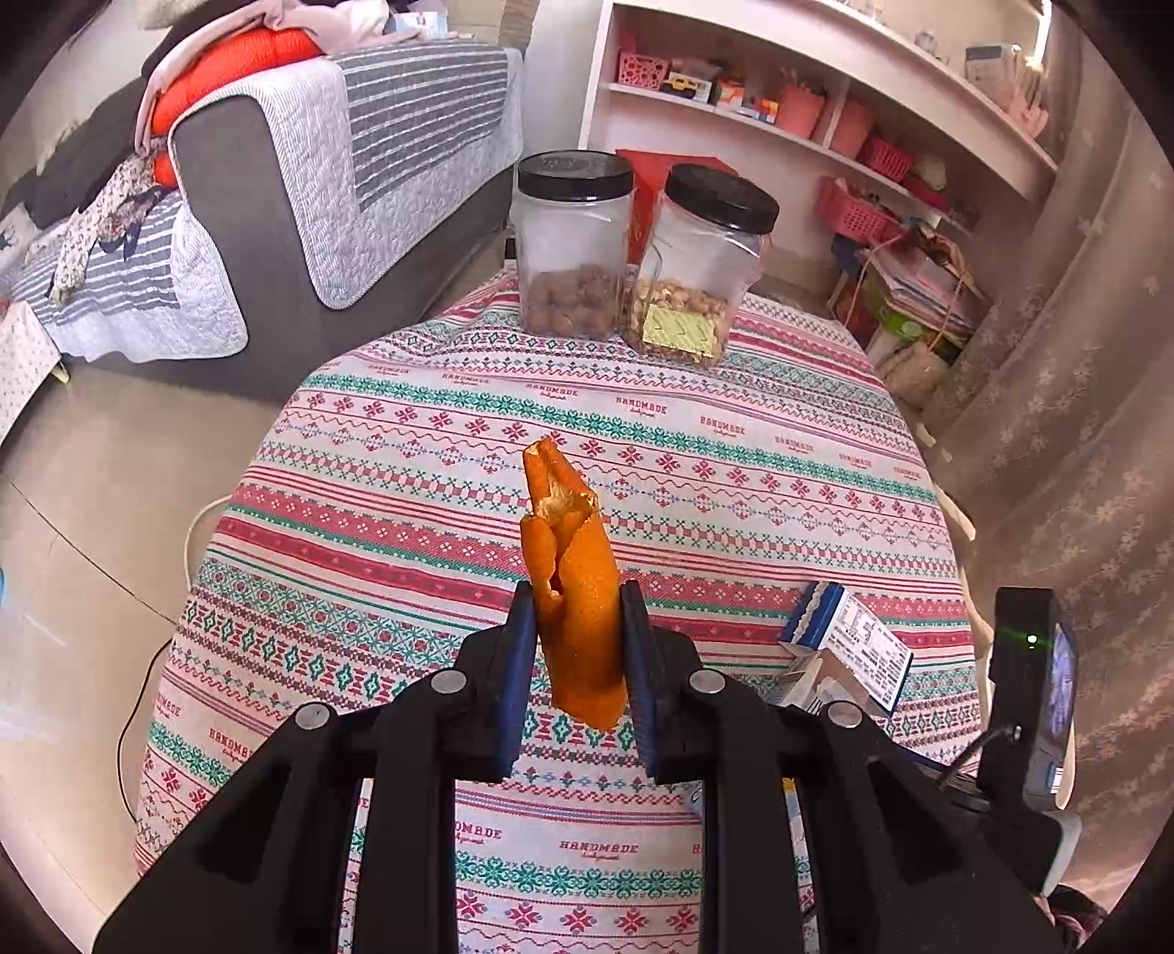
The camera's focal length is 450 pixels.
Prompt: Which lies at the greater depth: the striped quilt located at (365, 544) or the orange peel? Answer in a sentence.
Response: The striped quilt is more distant.

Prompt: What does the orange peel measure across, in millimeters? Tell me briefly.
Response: The orange peel: about 21 mm.

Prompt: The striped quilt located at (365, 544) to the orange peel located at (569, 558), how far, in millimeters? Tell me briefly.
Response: Close to 202 mm.

